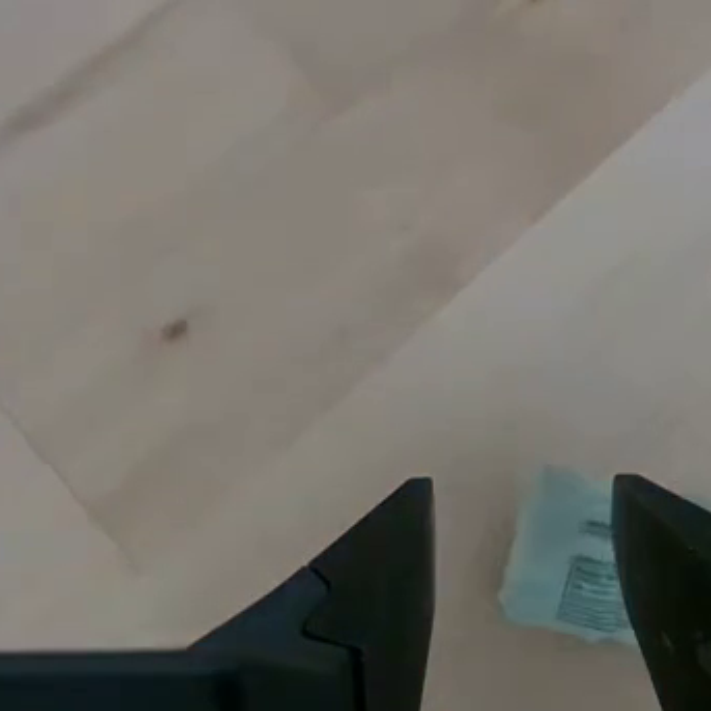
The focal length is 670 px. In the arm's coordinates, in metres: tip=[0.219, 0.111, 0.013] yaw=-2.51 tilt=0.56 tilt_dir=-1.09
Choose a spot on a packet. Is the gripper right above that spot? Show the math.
Packet: pixel (573, 564)
Spot straight below the gripper: (498, 501)
Error right in the picture ~ 0.013 m
Error up in the picture ~ -0.012 m
Picture right, in the arm's axes = (cos(yaw), sin(yaw)) = (cos(-2.51), sin(-2.51)) = (-0.807, -0.590)
Picture up, in the arm's axes = (-sin(yaw), cos(yaw)) = (0.590, -0.807)
Move = error right * picture right + error up * picture up = 0.013 * (-0.807, -0.590) + (-0.012) * (0.590, -0.807) = (-0.018, 0.002) m
Goal = tip + move = (0.219, 0.111) + (-0.018, 0.002) = (0.201, 0.113) m
Distance to move = sqrt((-0.018)**2 + 0.002**2) = 0.018 m
Lined up (within 0.02 m)? 0.018 < 0.02, so yes
